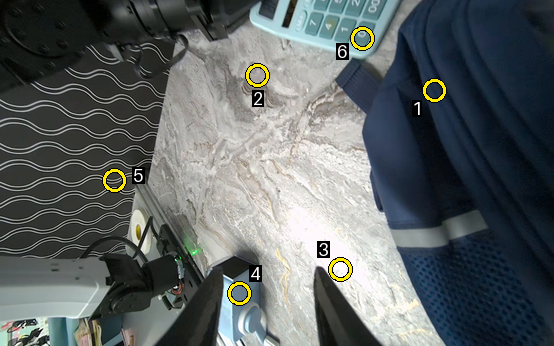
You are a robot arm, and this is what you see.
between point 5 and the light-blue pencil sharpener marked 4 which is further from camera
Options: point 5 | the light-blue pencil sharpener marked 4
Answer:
point 5
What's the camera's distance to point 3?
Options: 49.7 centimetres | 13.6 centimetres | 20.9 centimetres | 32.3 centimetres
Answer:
20.9 centimetres
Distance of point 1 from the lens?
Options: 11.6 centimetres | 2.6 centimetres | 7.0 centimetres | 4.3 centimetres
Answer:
11.6 centimetres
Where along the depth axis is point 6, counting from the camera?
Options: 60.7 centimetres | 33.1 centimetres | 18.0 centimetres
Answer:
18.0 centimetres
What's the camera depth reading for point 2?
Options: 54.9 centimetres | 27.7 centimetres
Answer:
27.7 centimetres
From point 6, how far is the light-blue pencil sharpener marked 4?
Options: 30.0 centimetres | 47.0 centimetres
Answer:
30.0 centimetres
